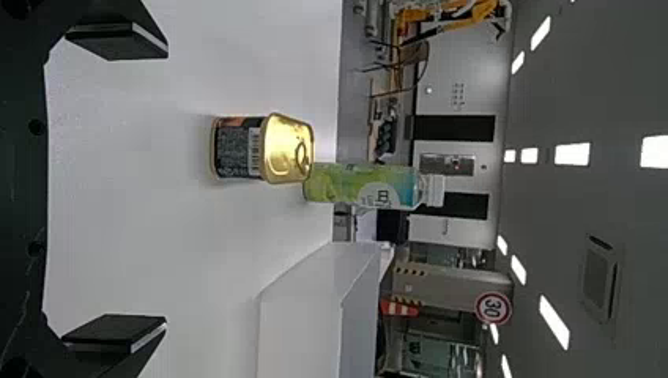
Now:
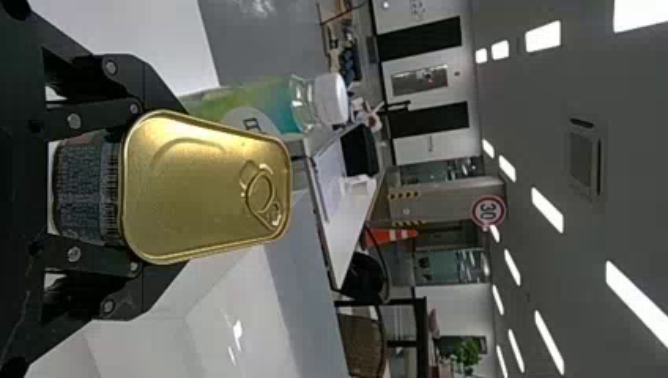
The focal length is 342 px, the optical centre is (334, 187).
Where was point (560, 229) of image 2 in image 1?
[564, 345]
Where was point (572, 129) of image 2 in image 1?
[590, 247]
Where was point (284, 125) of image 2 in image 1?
[405, 199]
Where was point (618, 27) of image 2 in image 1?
[644, 163]
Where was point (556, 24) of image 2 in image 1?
[587, 145]
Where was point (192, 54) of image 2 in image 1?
[329, 130]
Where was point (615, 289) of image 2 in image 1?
out of view
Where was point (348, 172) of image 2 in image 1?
[378, 237]
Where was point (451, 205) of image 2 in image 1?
[455, 293]
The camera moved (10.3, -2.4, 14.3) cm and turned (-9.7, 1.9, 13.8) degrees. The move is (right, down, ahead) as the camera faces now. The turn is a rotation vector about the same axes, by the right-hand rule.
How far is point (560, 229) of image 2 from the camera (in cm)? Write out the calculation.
Match in image 1: (564, 345)
Lens distortion: small
Corrected for the turn = (564, 345) rotated by (9.7, -1.9, -13.8) degrees = (560, 225)
Shift in y = 225 - 229 = -4 px, too small to triangulate
Depth by eye: about 467.2 cm
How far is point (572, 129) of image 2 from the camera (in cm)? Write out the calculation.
Match in image 1: (590, 247)
Lens distortion: small
Corrected for the turn = (590, 247) rotated by (9.7, -1.9, -13.8) degrees = (573, 129)
Shift in x = 573 - 572 = 1 px, too small to triangulate
Depth by eye: about 394.8 cm
